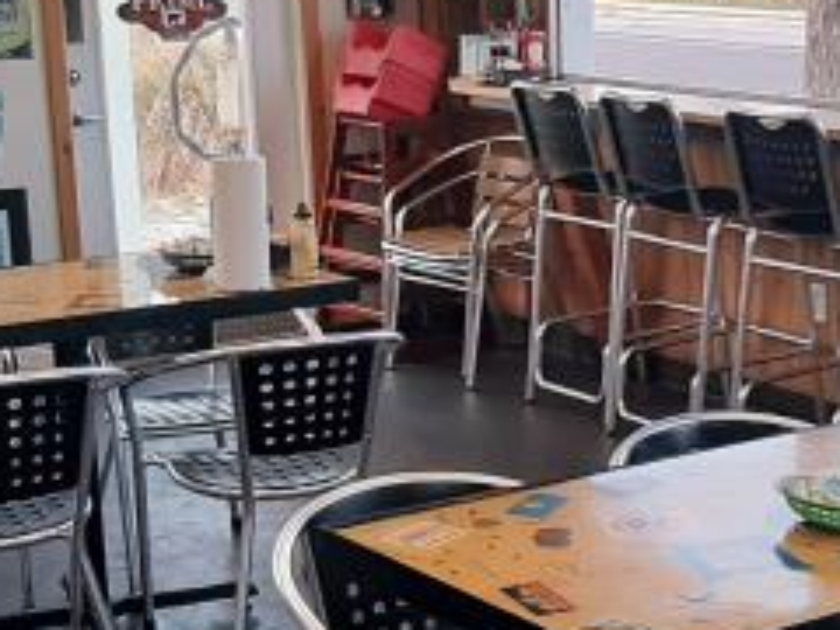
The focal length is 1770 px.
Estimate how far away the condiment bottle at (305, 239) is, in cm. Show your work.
Edge pixels: (302, 201), (303, 275)
True size ≈ 15.8 cm
Size in the image = √((303 − 302)² + (275 − 201)²) = 74 px
Depth = focal length × true size / size in the image = 1770 × 15.8 / 74 = 377.9 cm
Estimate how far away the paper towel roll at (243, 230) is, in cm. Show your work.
Edge pixels: (240, 154), (240, 291)
True size ≈ 27.7 cm
Size in the image = 291 − 154 = 137 px
Depth = focal length × true size / size in the image = 1770 × 27.7 / 137 = 357.9 cm
